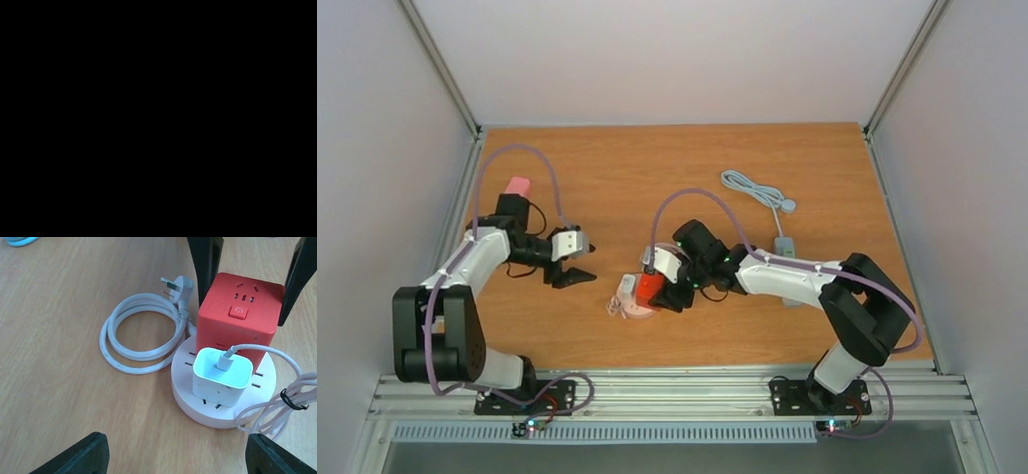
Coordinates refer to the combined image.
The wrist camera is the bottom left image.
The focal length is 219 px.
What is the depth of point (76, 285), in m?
0.312
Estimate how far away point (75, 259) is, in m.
0.340
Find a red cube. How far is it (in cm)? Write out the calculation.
Position in the image: (239, 312)
Edge pixels: (198, 310), (277, 327)
Span in the image = √((277 - 198)² + (327 - 310)²) = 81 px
Actual span ≈ 5.9 cm
Depth = focal length × actual span / span in the image = 219 × 5.9 / 81 = 16.0 cm
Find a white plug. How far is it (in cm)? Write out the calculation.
Position in the image: (221, 374)
Edge pixels: (193, 368), (249, 386)
Span in the image = √((249 - 193)² + (386 - 368)²) = 59 px
Actual span ≈ 4.2 cm
Depth = focal length × actual span / span in the image = 219 × 4.2 / 59 = 15.6 cm
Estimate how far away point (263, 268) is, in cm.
32.4
